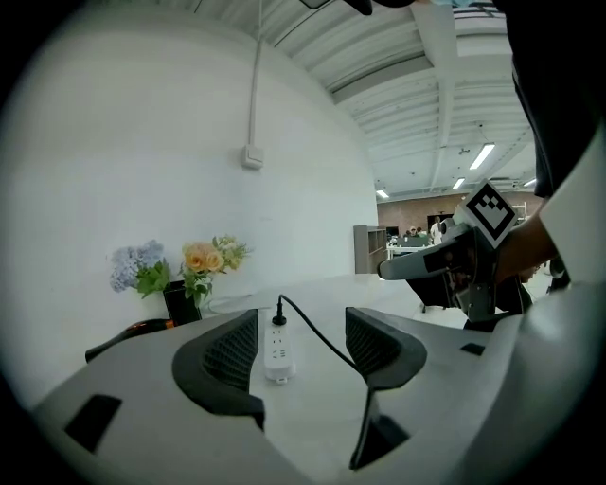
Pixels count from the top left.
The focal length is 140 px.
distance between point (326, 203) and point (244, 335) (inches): 40.1
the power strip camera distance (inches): 8.8
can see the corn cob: Nope.
